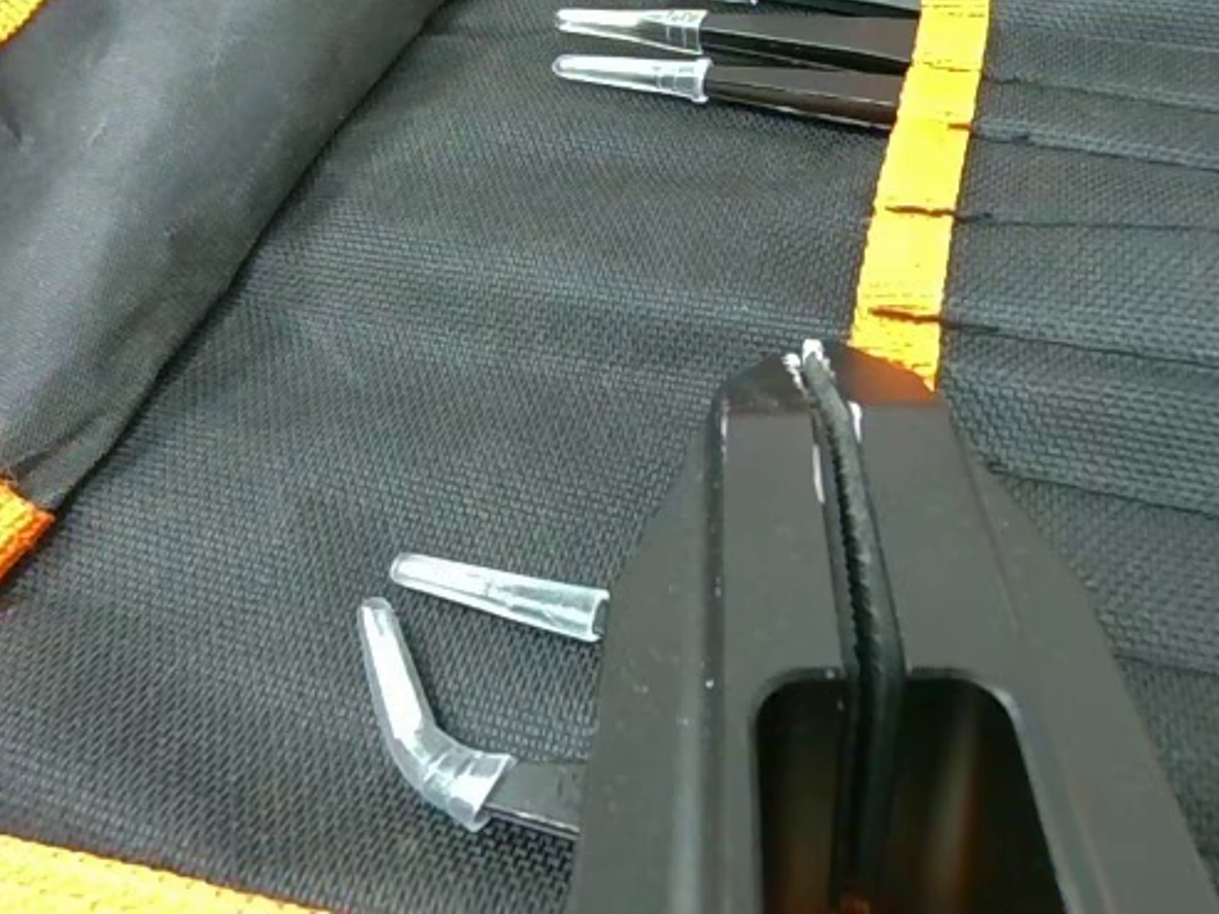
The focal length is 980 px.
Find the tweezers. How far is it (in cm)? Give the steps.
Position in the image: (818, 40)
Edge pixels: (572, 33), (911, 46)
Size in the image = √((911 - 572)² + (46 - 33)²) = 339 px
True size ≈ 5.5 cm
Depth = focal length × true size / size in the image = 980 × 5.5 / 339 = 15.9 cm
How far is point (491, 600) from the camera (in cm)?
9.7
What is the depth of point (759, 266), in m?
0.12
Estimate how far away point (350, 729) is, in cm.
9.1
